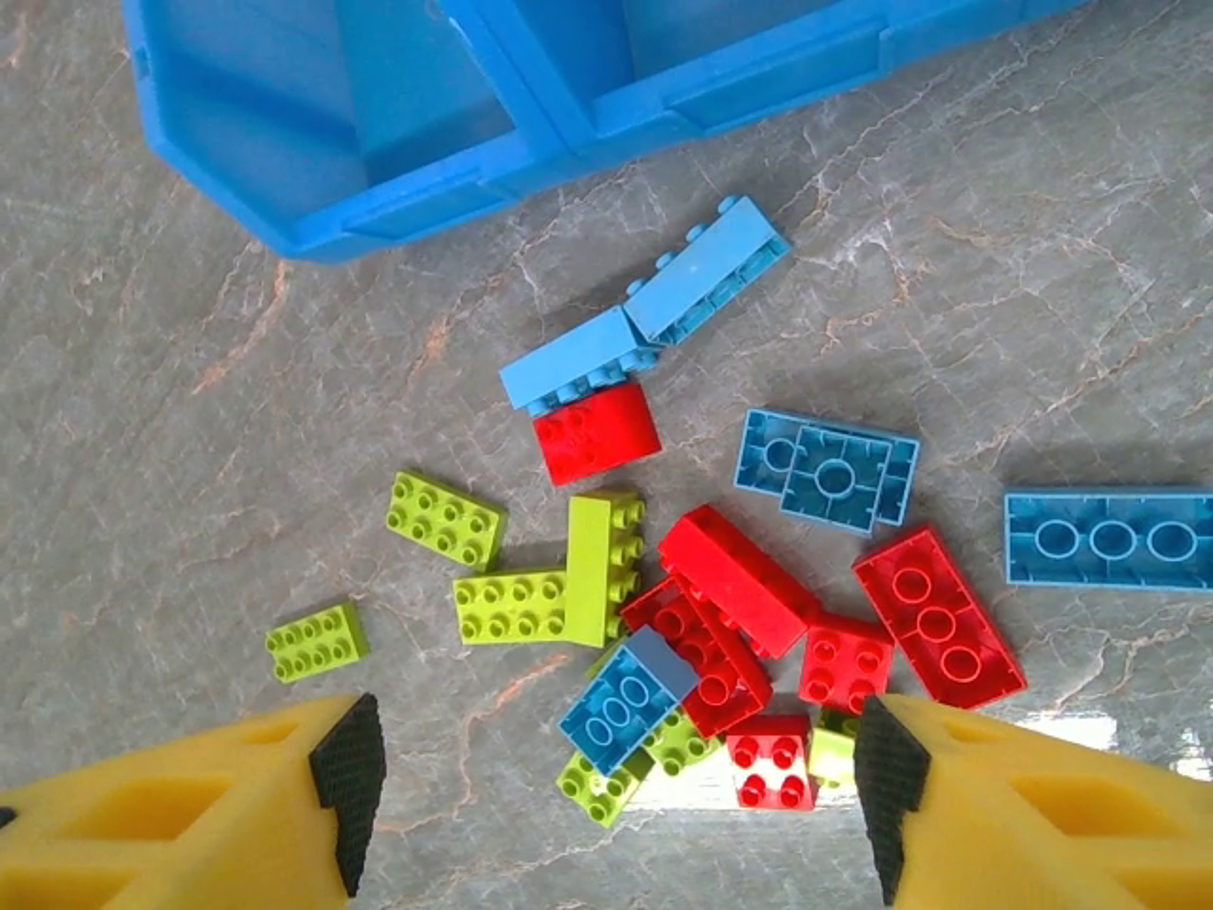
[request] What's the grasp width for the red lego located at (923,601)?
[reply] 3.2 centimeters.
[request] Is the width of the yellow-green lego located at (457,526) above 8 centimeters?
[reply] No.
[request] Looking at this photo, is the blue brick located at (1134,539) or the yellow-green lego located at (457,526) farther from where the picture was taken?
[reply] The yellow-green lego.
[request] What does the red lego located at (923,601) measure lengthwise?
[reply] 6.4 centimeters.
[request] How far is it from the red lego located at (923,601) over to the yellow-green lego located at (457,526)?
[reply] 21.4 centimeters.
